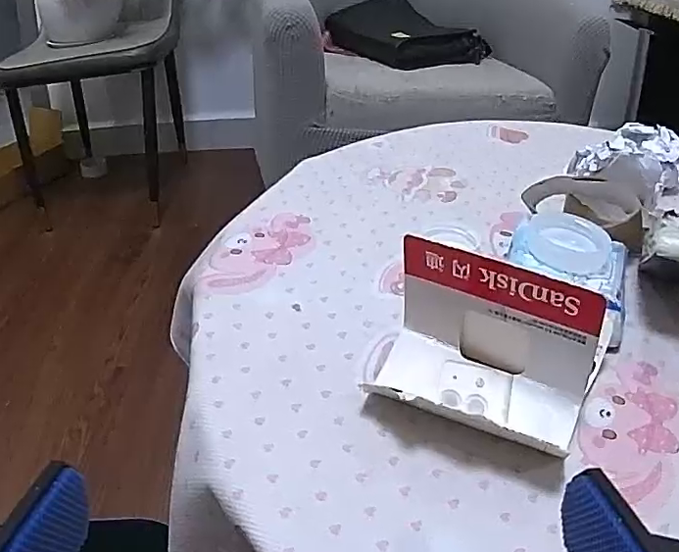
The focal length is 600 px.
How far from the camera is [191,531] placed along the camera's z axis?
0.211 m

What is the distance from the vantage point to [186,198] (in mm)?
1509

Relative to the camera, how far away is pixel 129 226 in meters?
1.391

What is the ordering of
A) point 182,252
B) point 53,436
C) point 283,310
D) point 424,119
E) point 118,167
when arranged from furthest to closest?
point 118,167, point 182,252, point 424,119, point 53,436, point 283,310

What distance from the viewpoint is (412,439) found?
7.87 inches

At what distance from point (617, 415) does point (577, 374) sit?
1.18 inches

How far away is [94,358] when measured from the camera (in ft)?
3.282

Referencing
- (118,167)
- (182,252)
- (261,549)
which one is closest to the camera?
(261,549)

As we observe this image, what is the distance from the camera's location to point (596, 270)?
0.255 m

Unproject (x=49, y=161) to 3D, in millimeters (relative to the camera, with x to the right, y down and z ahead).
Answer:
(-848, -344, 1605)

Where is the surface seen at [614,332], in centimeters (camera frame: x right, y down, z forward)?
(11.5, 2.3, 23.2)

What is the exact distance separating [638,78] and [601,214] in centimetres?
140.2

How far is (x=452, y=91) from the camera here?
43.63 inches

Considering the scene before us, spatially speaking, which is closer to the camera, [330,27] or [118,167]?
[330,27]

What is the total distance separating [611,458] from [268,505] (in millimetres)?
119

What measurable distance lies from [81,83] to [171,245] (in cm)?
74.8

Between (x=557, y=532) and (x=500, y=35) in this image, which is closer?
(x=557, y=532)

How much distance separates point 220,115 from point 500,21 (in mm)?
870

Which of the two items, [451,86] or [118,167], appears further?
[118,167]

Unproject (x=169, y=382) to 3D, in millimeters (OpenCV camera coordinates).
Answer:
(-279, 175, 955)

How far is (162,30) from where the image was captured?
128.9 centimetres

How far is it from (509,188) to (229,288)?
194 millimetres

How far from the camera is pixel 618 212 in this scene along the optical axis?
0.985 ft
